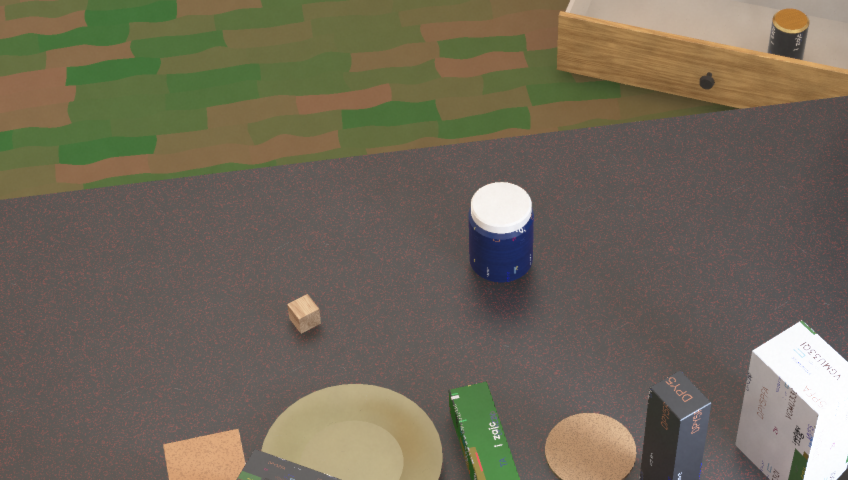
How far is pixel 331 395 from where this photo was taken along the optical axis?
1924 mm

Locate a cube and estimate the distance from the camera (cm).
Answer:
[304,313], 198.4 cm

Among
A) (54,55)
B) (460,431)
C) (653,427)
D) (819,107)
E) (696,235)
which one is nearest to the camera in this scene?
(653,427)

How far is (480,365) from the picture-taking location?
196.1 cm

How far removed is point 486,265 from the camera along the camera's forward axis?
2016mm

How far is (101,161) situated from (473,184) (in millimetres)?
1214

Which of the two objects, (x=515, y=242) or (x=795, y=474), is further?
(x=515, y=242)

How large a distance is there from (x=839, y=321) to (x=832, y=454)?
0.24m

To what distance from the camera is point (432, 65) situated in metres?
3.31

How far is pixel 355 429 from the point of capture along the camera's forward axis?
190.4 centimetres

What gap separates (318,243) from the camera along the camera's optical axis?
6.851 feet

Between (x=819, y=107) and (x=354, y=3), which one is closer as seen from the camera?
(x=819, y=107)

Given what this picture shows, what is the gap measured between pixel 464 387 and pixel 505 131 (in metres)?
1.35

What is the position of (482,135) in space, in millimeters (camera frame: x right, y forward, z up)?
(107, 3181, 190)

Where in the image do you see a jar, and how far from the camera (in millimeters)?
[501, 232], 1970 millimeters

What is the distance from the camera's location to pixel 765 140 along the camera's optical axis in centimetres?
217.7

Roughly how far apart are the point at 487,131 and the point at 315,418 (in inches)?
53.47

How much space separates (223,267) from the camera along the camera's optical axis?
2068mm

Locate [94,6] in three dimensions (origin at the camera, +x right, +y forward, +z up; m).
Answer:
(-0.651, 3.450, 0.462)
